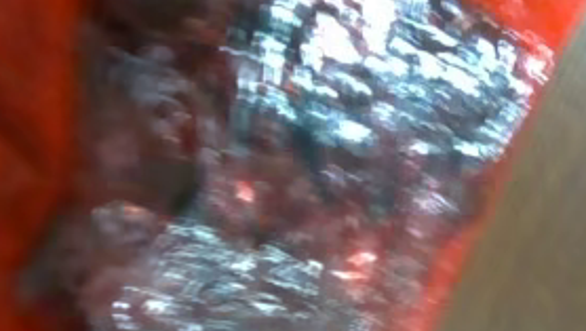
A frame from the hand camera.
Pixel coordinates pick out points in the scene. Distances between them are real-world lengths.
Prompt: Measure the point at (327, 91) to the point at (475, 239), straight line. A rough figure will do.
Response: Roughly 64 mm

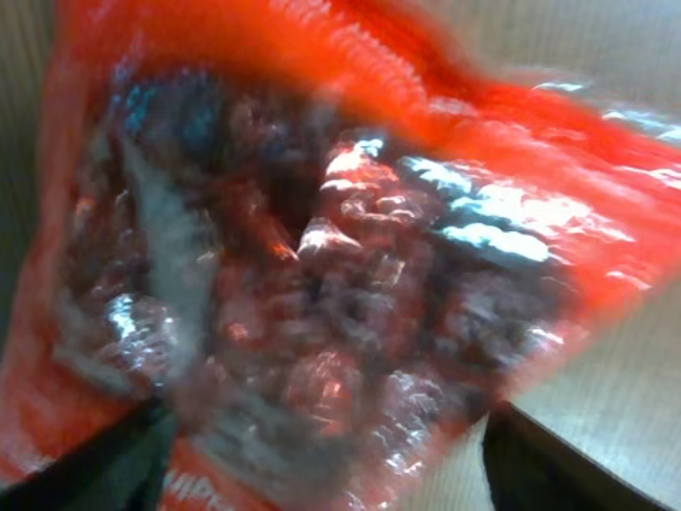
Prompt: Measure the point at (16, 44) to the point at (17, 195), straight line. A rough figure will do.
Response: Roughly 33 mm

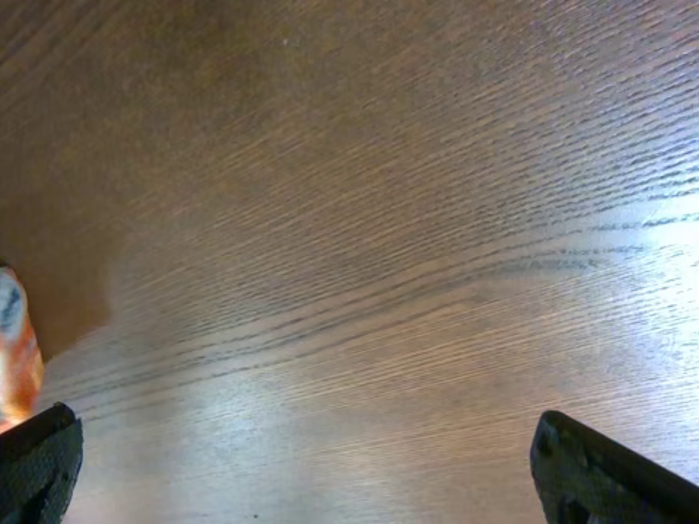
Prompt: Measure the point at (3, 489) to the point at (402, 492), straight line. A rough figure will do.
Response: Roughly 259 mm

